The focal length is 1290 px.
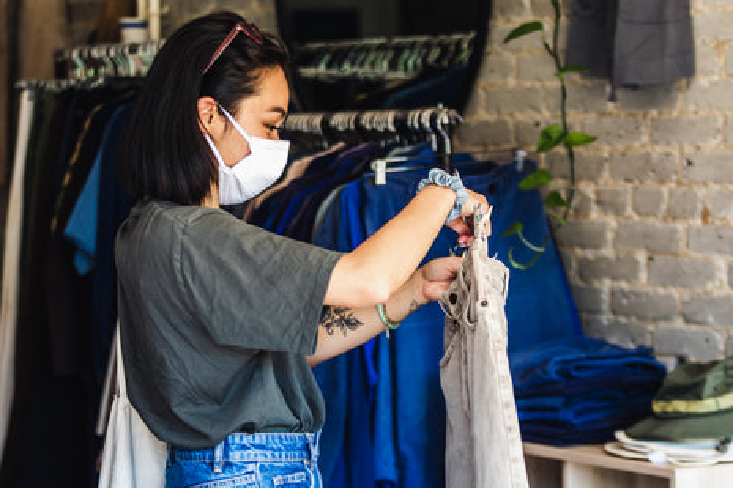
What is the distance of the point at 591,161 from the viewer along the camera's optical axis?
324 cm

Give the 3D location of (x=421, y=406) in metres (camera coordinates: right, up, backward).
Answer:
(0.12, -0.35, -2.77)

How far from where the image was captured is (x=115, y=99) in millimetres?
3476

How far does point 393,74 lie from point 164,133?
1.56 meters

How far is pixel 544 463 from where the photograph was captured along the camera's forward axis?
10.00 feet

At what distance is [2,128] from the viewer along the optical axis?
4632 millimetres

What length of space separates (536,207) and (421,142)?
32 cm

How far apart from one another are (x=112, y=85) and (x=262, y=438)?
73.3 inches

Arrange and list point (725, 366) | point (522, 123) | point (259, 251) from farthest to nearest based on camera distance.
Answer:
point (522, 123), point (725, 366), point (259, 251)

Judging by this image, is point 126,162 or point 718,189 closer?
point 126,162

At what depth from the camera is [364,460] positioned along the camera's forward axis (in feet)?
9.06

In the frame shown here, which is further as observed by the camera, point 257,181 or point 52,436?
point 52,436

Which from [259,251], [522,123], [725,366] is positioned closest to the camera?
[259,251]

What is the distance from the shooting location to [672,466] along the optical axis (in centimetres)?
248

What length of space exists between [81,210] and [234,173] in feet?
4.13

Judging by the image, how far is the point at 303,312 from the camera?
1.91 metres

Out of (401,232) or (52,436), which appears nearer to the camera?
(401,232)

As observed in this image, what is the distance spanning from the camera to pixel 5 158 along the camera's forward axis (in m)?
4.65

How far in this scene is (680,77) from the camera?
2.99m

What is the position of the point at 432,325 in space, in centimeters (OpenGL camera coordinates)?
(14, -18, -280)

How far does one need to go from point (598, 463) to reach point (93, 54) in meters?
1.96

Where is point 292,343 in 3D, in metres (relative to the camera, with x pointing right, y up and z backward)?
(-0.11, -0.15, -1.92)

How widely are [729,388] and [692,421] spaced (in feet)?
0.36
